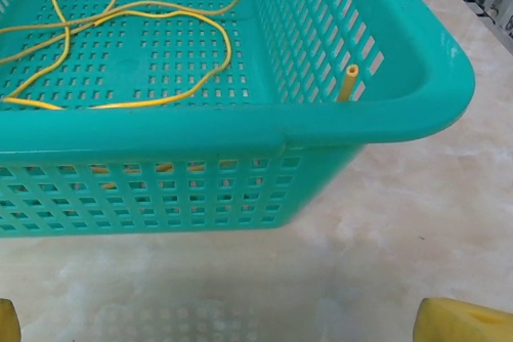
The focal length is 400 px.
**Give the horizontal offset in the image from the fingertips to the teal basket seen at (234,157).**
Right: 0.4cm

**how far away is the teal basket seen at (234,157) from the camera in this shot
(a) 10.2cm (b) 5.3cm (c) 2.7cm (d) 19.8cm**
a

